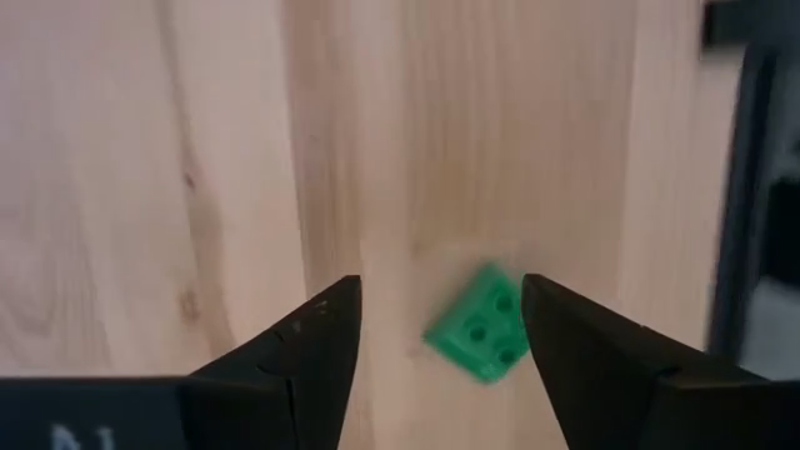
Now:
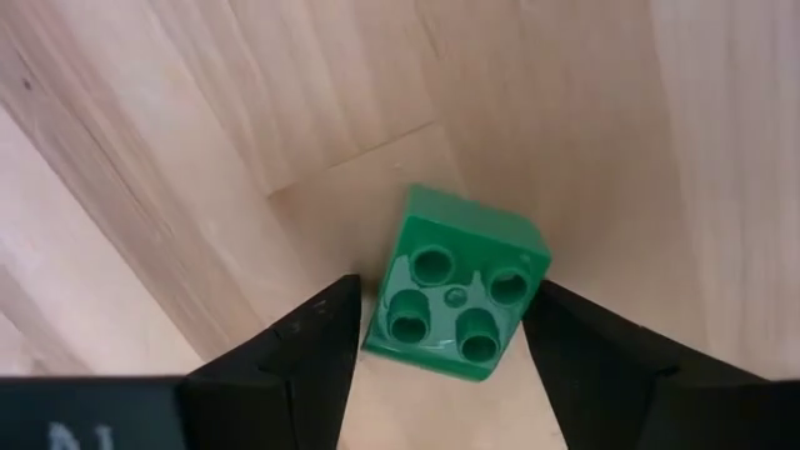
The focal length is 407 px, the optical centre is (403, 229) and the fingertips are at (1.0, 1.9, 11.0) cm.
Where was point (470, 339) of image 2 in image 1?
[502, 352]
